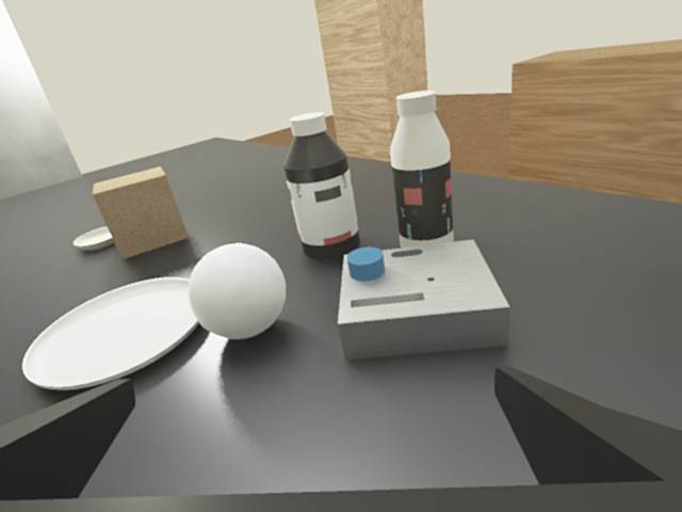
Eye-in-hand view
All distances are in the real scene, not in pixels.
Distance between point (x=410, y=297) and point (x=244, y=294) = 11 centimetres
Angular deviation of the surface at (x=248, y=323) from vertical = 15 degrees
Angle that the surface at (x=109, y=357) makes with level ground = 0 degrees
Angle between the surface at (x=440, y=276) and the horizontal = 0 degrees
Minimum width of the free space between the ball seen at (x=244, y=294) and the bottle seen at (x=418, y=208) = 12 centimetres
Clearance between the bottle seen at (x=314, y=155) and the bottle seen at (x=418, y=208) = 4 centimetres
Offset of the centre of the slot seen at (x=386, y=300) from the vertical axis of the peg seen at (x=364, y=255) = 4 centimetres
